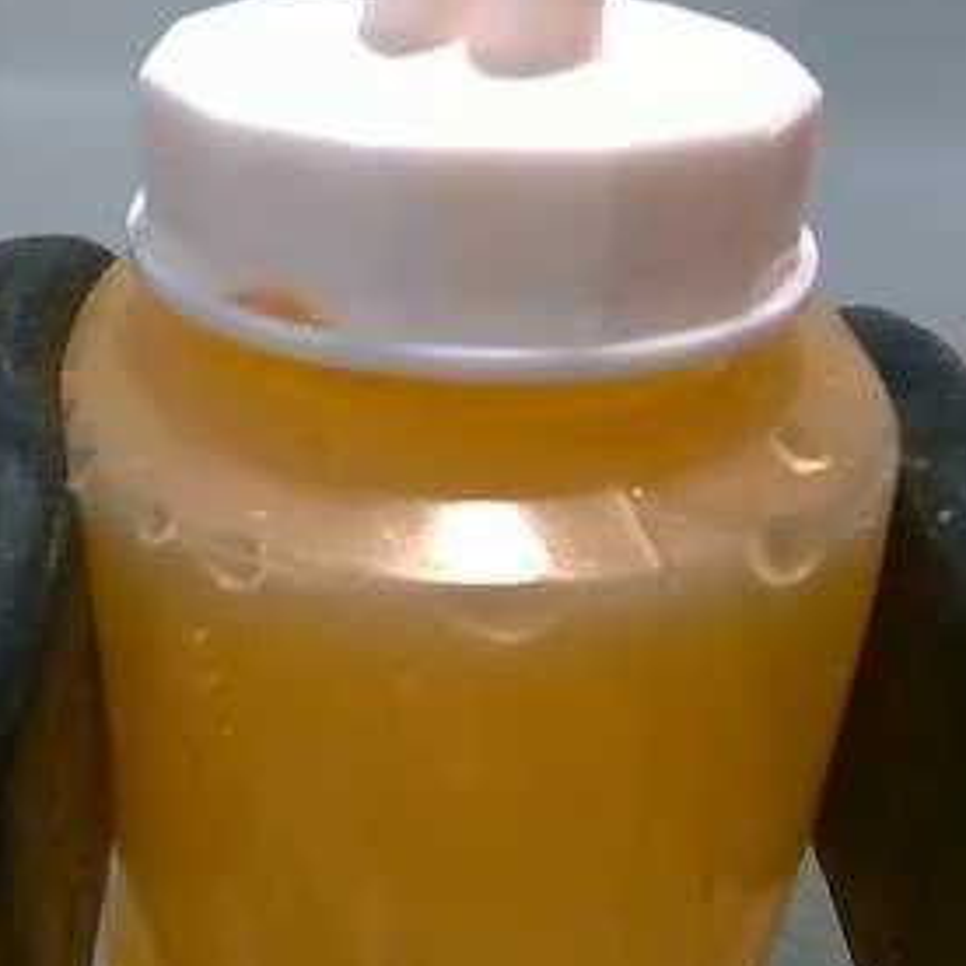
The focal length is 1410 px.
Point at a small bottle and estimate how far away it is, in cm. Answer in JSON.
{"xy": [484, 453], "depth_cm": 6.2}
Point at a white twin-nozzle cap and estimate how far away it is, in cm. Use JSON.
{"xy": [463, 166], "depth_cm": 5.8}
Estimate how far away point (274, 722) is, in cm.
6.4
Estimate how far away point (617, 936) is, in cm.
7.0
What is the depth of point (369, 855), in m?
0.066
